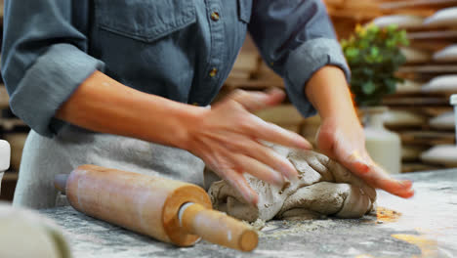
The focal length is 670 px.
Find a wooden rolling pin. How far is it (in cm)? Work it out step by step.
Position in the image: (153, 206)
Edge pixels: (56, 177), (257, 237)
Span in pixels = √((257 − 56)² + (237 − 177)²) = 210 px
Real span ≈ 28.0 cm
Distance = focal length × real span ÷ span in pixels = 670 × 28.0 ÷ 210 = 89.3 cm
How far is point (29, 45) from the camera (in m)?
1.048
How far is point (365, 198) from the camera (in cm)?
102.7
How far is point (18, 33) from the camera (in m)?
1.055
